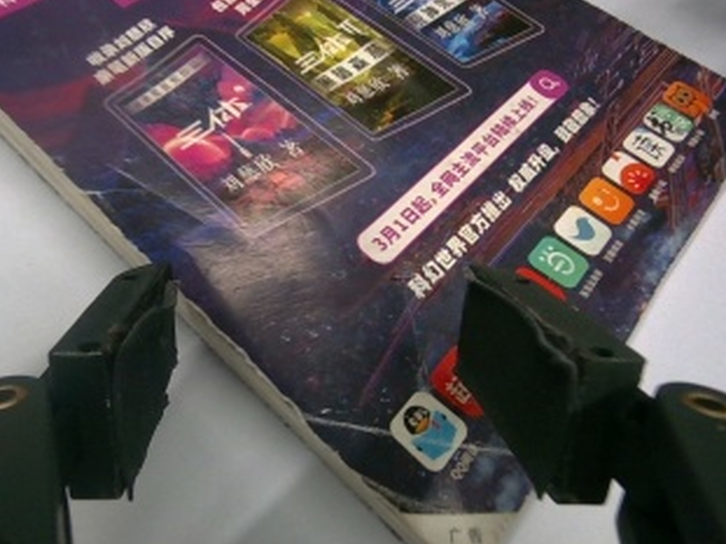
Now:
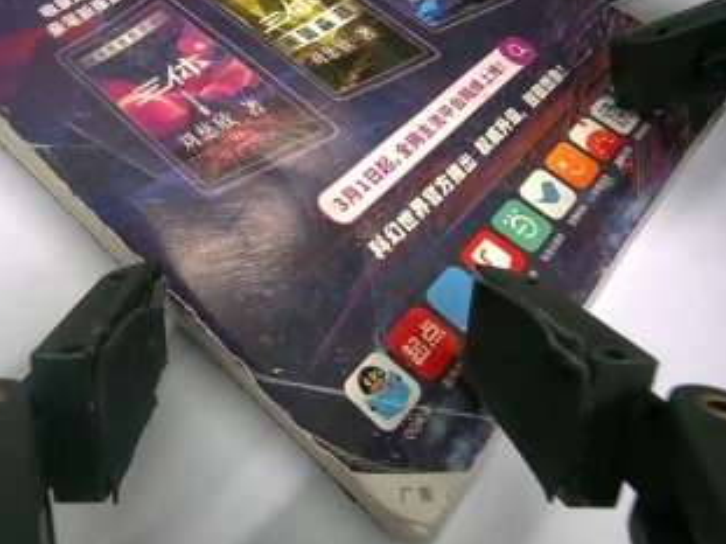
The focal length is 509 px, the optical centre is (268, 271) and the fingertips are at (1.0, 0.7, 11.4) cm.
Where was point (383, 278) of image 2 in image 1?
[424, 317]
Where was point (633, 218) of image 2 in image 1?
[670, 253]
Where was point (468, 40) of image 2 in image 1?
[498, 75]
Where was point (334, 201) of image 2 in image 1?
[374, 241]
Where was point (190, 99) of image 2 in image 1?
[231, 141]
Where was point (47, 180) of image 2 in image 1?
[99, 225]
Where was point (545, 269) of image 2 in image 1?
[585, 305]
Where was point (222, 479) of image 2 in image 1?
[271, 518]
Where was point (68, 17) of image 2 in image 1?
[114, 64]
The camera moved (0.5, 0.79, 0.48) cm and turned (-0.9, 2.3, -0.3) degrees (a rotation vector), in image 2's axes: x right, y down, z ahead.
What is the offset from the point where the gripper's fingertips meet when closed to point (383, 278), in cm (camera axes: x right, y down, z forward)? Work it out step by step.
Match in image 1: (424, 317)
Lens distortion: small
With the camera's turn undone = (424, 317) rotated by (0.9, -2.3, 0.3) degrees = (402, 309)
Shift in y = 309 - 278 = 31 px
Pixels from centre = 309 - 271 = 38 px
Depth = (focal length * move down - pixels from centre * move ahead) / shift = (509 * 0.79 - 38 * 0.48) / 31 = (402.11 - 18.24) / 31 = 383.87 / 31 = 12.4 cm
Right of the camera = (x - centre x) * depth / focal length = (383 - 268) * 12.4 / 509 = 2.8 cm
Down from the camera = (y - centre y) * depth / focal length = (278 - 271) * 12.4 / 509 = 0.2 cm
From the fingertips = (right, down, depth) - fingertips = (2.8, 0.2, 12.4) - (1.0, 0.7, 11.4) = (1.8, -0.5, 1.0) cm
Between the fingers? maybe
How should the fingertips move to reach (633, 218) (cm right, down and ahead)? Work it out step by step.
Match in image 1: (670, 253)
Lens distortion: small
With the camera's turn undone = (670, 253) rotated by (0.9, -2.3, 0.3) degrees = (638, 248)
Shift in y = 248 - 218 = 30 px
Pixels from centre = 248 - 271 = -23 px
Depth = (focal length * move down - pixels from centre * move ahead) / shift = (509 * 0.79 - (-23) * 0.48) / 30 = (402.11 - (-11.04)) / 30 = 413.15 / 30 = 13.8 cm
Right of the camera = (x - centre x) * depth / focal length = (633 - 268) * 13.8 / 509 = 9.9 cm
Down from the camera = (y - centre y) * depth / focal length = (218 - 271) * 13.8 / 509 = -1.4 cm
From the fingertips = (right, down, depth) - fingertips = (9.9, -1.4, 13.8) - (1.0, 0.7, 11.4) = (8.9, -2.1, 2.4) cm
Between the fingers? no
